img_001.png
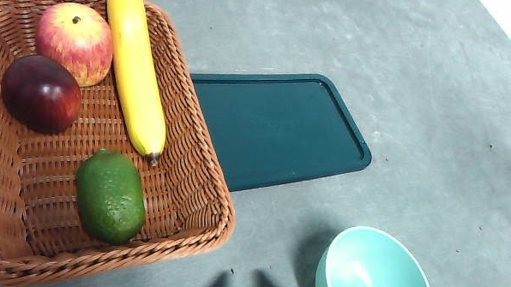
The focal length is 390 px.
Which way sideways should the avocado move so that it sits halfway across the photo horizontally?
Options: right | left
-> right
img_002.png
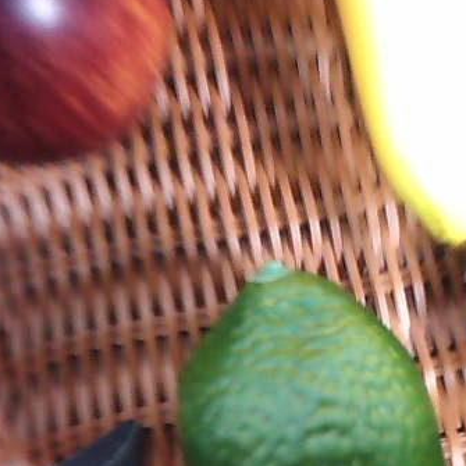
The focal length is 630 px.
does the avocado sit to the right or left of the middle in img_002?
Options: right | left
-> right
